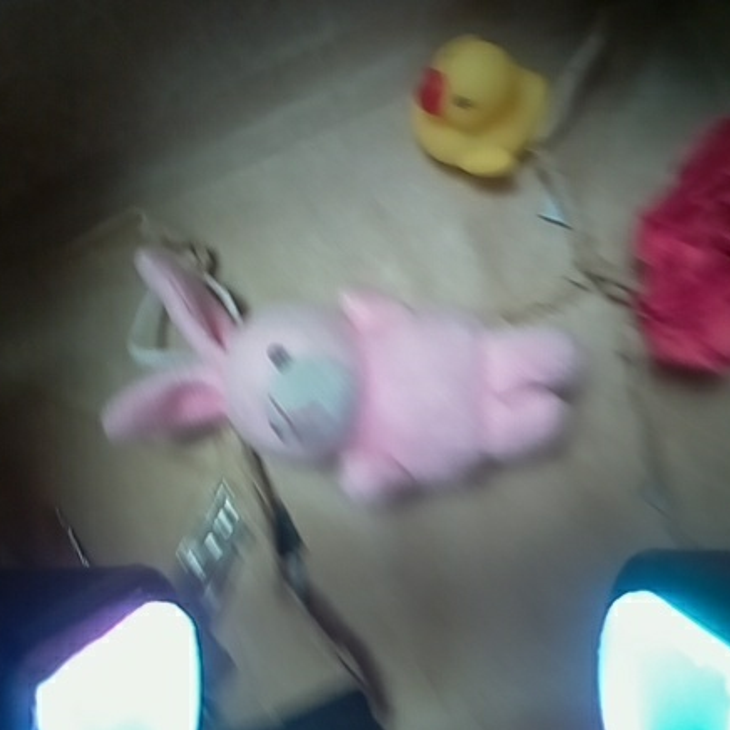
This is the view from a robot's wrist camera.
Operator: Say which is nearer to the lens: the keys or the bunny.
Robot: The bunny.
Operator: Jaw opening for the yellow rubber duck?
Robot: 33 millimetres.
